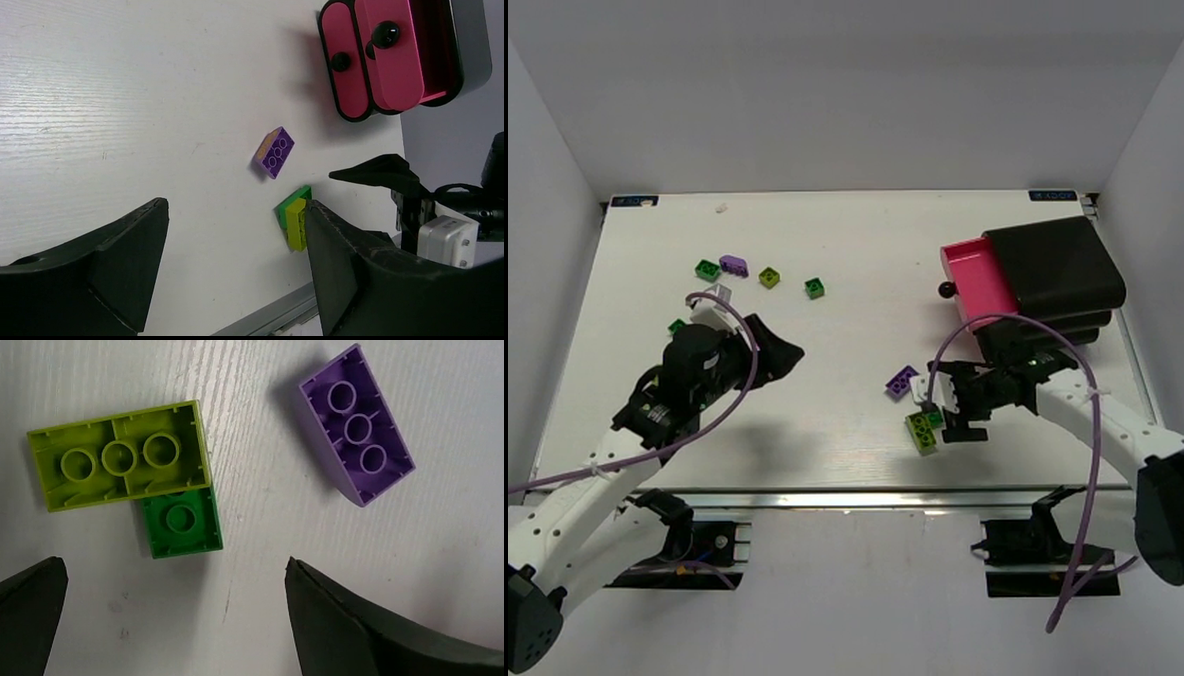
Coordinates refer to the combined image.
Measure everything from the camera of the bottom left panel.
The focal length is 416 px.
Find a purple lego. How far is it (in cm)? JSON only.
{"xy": [355, 424], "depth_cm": 18.4}
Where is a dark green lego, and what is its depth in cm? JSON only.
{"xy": [182, 523], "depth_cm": 17.9}
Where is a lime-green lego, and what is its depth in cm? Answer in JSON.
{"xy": [117, 455], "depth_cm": 15.9}
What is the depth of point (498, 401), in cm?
21.5
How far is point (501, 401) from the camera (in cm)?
21.6
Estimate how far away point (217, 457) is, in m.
0.190
